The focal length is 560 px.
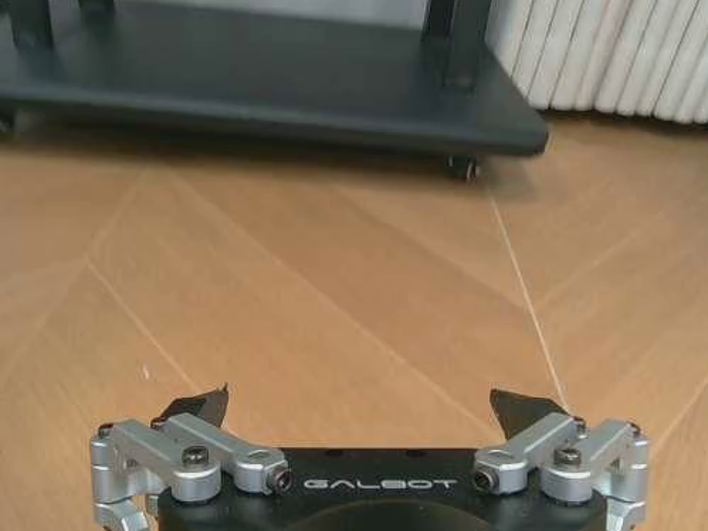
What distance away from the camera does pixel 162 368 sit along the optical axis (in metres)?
0.403

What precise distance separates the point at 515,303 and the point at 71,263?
0.404 meters

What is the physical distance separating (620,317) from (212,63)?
54.6 centimetres

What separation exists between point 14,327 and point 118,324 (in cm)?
7.7

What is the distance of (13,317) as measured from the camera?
1.392 ft

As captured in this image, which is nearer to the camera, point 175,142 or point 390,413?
point 390,413

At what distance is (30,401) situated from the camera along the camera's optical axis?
0.366 metres

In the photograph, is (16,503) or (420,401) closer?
(16,503)

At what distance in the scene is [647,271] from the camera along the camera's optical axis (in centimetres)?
58.5

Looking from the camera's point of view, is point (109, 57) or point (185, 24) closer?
point (109, 57)

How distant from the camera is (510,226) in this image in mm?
627

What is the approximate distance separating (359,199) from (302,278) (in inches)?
6.38

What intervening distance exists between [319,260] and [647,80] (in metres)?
0.640

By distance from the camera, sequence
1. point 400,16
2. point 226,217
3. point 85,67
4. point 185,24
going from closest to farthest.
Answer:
point 226,217
point 85,67
point 185,24
point 400,16

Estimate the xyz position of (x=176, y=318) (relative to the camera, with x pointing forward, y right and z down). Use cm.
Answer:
(44.6, -14.5, 4.3)

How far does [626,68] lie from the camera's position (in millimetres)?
847

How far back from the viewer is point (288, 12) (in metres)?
0.950

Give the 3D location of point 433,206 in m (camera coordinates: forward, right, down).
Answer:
(0.641, 0.090, -0.067)

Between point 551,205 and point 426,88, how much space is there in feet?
0.685

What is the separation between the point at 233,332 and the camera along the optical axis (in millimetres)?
442

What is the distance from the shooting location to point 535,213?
2.159 ft

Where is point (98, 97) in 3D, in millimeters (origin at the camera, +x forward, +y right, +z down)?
(579, -272, -179)

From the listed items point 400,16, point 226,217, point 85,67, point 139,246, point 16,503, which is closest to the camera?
point 16,503
